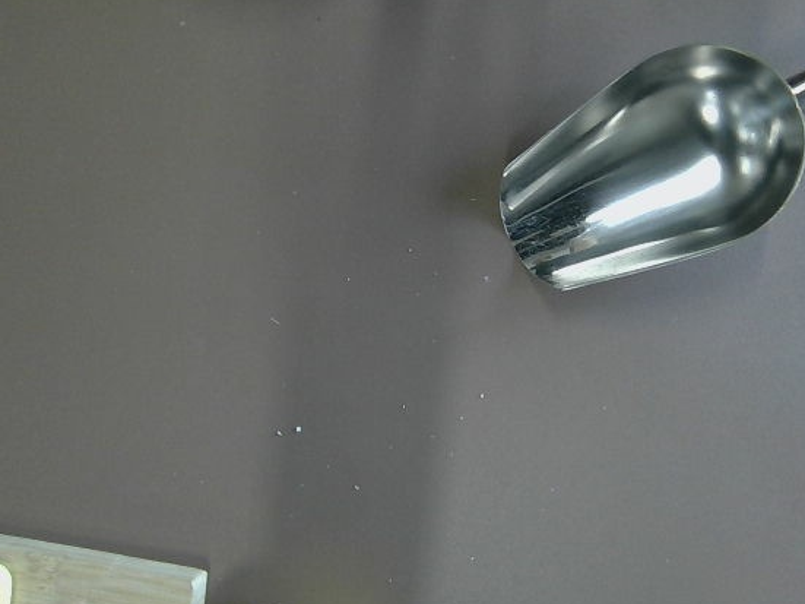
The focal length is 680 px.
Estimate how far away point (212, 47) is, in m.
0.376
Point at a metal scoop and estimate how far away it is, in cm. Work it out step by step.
Location: (656, 164)
Opposite edges: (689, 47), (762, 224)
Span in the image = sqrt((762 - 689)^2 + (224 - 47)^2) = 191 px
Real span: about 9.0 cm
Depth = focal length * real span / span in the image = 680 * 9.0 / 191 = 32.0 cm
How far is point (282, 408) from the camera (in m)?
0.370
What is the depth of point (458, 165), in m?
0.365
